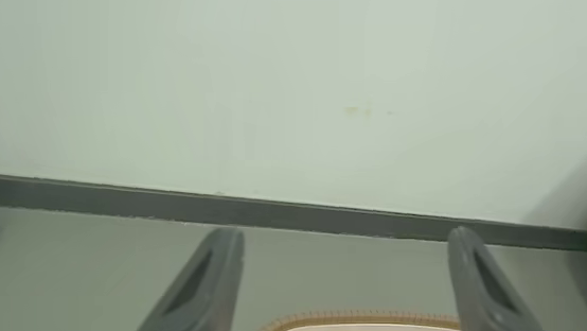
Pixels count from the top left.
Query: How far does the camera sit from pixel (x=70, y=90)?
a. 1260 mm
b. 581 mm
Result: b
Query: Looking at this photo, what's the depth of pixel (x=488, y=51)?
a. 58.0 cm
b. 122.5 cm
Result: a
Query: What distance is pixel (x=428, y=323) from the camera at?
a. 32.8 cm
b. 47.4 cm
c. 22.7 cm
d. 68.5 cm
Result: b
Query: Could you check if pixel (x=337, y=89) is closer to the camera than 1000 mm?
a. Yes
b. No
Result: a
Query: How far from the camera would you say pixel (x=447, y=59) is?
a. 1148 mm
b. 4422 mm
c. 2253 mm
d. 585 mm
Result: d
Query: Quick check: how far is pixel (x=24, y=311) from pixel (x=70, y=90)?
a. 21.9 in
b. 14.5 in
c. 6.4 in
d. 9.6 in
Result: d
